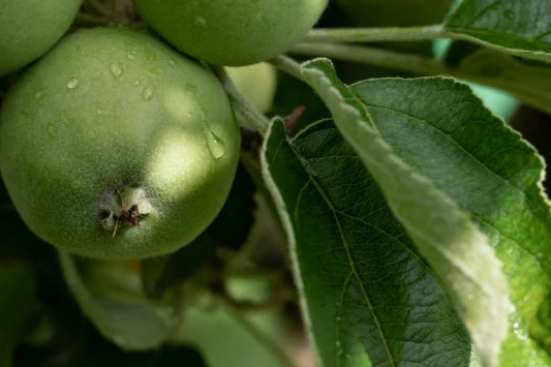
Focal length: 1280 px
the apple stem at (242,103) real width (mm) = 3
